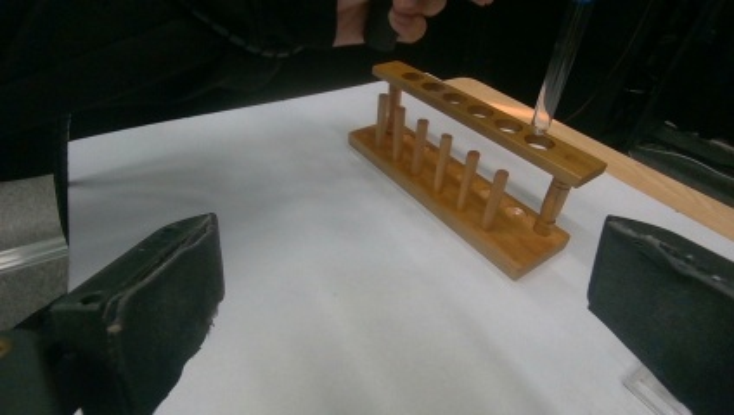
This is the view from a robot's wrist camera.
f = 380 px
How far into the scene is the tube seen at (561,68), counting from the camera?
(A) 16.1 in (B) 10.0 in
B
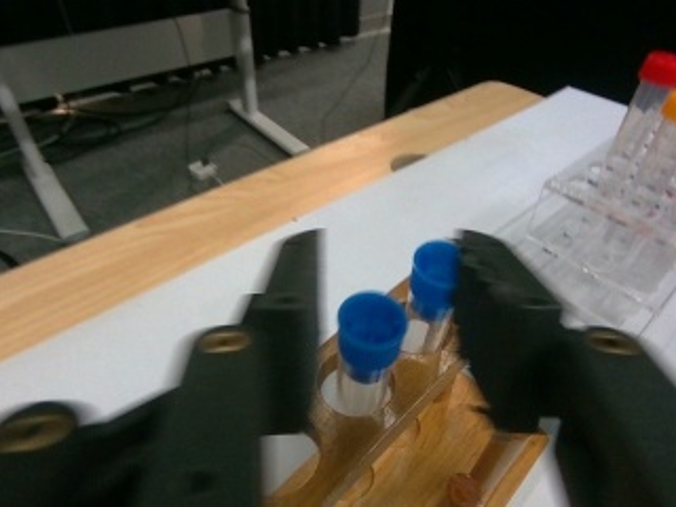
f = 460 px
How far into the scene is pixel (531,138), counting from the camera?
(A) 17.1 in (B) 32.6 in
A
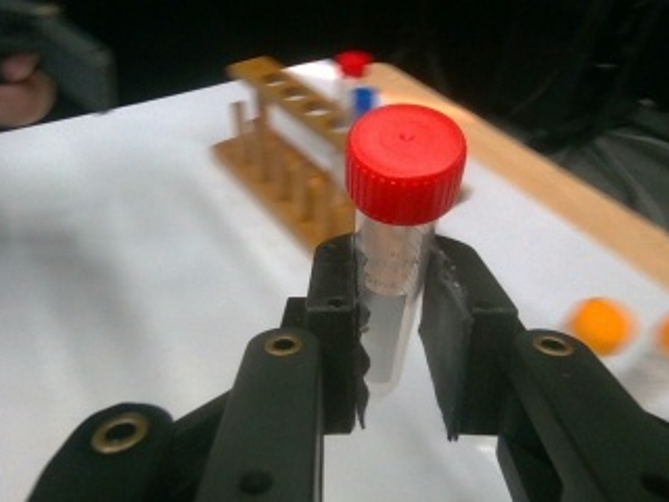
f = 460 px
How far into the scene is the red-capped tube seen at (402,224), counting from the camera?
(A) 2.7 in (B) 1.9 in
A
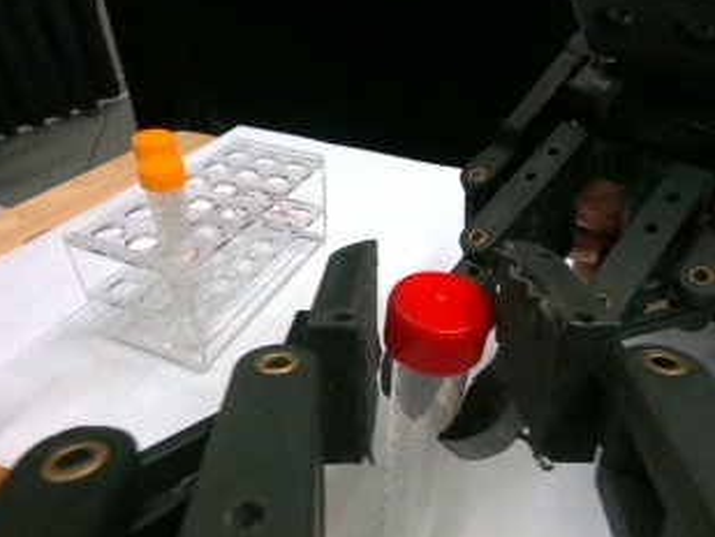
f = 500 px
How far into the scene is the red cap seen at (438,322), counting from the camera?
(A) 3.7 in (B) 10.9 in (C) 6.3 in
A
